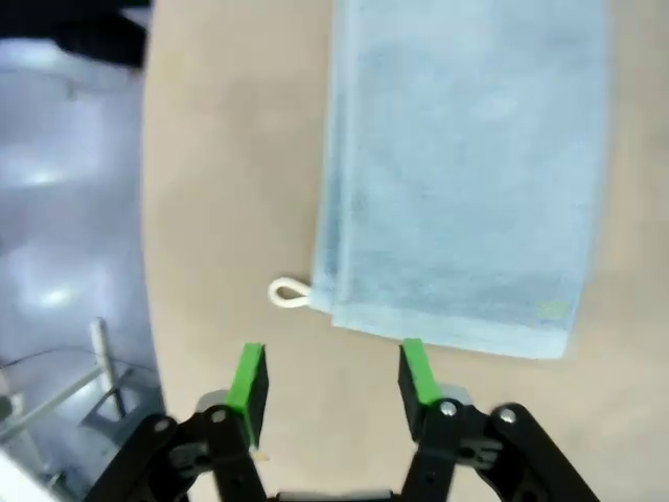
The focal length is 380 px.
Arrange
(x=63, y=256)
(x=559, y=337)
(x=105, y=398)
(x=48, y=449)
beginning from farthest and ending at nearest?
(x=48, y=449) > (x=63, y=256) > (x=105, y=398) > (x=559, y=337)

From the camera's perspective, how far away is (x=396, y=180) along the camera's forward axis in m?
0.227

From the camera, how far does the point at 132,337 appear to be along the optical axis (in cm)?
155.1

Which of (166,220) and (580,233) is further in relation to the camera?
(166,220)

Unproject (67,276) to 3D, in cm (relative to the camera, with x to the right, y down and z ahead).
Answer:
(-134.7, 9.3, 159.2)

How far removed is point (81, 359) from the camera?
5.703 ft

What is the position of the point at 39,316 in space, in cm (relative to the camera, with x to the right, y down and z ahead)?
(-177.1, 34.9, 177.8)

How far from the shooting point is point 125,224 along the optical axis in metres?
1.395

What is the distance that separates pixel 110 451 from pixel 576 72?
5.606 ft

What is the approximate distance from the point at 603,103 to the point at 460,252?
137 mm

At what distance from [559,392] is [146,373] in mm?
1773

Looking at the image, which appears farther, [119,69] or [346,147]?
[119,69]

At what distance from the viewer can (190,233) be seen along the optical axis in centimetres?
27.5

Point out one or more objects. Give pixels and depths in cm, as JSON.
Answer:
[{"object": "towel", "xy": [460, 168], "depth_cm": 21.5}]

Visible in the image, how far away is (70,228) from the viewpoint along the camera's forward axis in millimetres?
1502

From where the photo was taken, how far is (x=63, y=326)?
1716mm

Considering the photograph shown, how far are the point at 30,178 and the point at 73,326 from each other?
83.4 cm

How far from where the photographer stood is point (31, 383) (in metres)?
2.057
